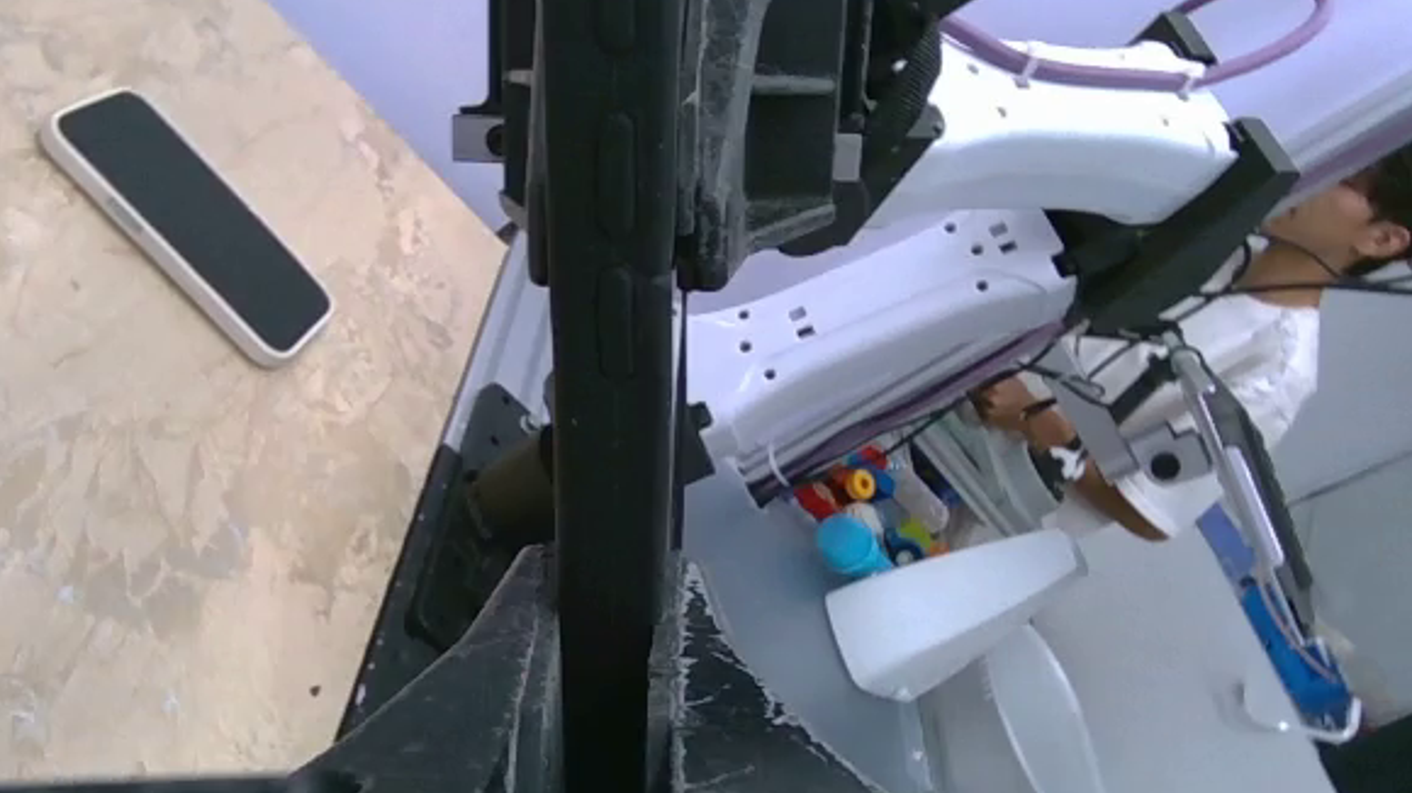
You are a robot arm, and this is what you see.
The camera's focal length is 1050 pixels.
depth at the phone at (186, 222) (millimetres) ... 506
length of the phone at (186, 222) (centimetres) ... 15.1
